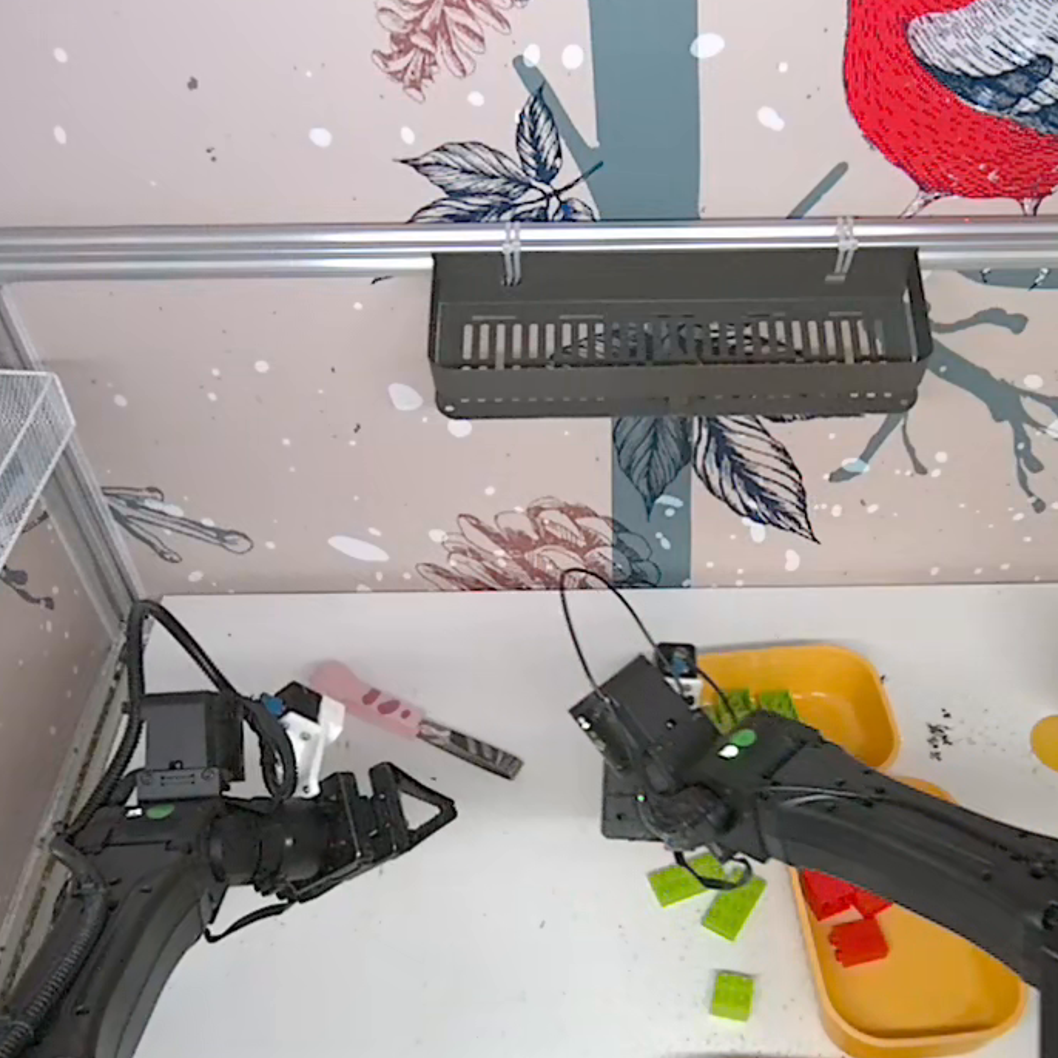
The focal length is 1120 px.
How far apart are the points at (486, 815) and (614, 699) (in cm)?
41.3
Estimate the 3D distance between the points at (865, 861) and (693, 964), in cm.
39.3
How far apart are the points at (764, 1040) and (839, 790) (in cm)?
37.5
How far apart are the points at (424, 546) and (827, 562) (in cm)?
45.4
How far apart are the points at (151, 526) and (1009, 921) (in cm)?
100.9
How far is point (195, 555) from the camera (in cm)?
125.1
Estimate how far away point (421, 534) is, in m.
1.239
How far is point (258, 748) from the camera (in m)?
0.797
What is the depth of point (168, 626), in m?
0.794
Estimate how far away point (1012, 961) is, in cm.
55.7
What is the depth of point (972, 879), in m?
0.555
